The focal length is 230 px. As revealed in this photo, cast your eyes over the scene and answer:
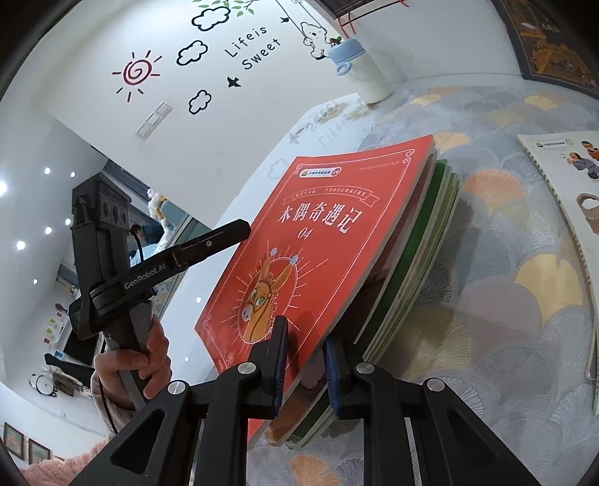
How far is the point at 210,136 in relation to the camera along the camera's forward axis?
1156 millimetres

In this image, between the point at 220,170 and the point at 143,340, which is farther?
the point at 220,170

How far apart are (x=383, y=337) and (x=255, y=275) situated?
11.1 centimetres

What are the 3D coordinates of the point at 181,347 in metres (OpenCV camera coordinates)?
(-0.223, 0.151, 0.368)

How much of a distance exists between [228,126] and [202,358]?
136.9 centimetres

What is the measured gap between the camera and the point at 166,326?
48.3 cm

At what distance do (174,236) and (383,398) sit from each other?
1.638 meters

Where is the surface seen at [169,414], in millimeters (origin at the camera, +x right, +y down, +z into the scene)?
(-41, 46, 51)

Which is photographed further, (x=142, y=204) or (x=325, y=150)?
(x=142, y=204)

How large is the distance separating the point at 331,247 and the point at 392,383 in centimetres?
8.8

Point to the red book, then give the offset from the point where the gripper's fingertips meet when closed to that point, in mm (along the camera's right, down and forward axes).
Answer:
[300, 262], offset (-2, -39, 24)

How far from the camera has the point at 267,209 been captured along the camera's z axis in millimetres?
231

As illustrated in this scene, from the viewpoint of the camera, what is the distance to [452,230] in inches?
5.72

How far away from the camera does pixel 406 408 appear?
0.062 metres

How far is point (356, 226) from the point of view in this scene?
0.437ft

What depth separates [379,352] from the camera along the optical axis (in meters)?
0.131

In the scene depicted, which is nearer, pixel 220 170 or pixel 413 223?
pixel 413 223

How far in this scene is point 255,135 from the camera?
4.238 ft
